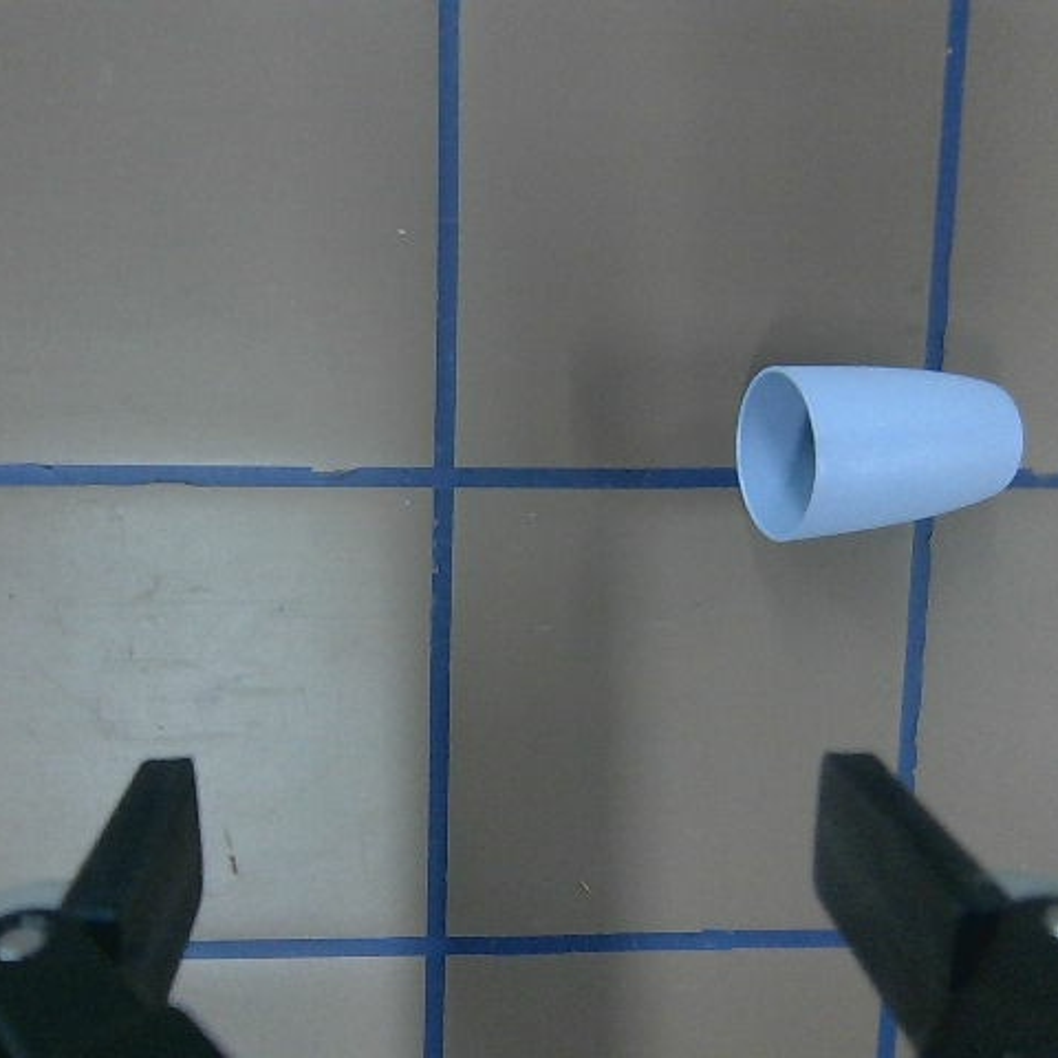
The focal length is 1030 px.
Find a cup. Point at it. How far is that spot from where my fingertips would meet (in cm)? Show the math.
Where the fingertips would meet: pixel (506, 775), depth: about 15.9 cm
Cup: pixel (847, 450), depth: about 42.5 cm
Forward = object depth - fingertip depth = 42.5 - 15.9 = 26.6 cm
Right of the fingertips: about 16.0 cm
Down from the fingertips: about -6.9 cm
Straight-line distance = sqrt(forward^2 + right^2 + down^2) = sqrt(26.6^2 + 16.0^2 + (-6.9)^2) = 31.8 cm
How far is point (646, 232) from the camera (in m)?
0.49
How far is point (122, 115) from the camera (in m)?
0.42
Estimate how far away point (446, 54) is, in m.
0.45
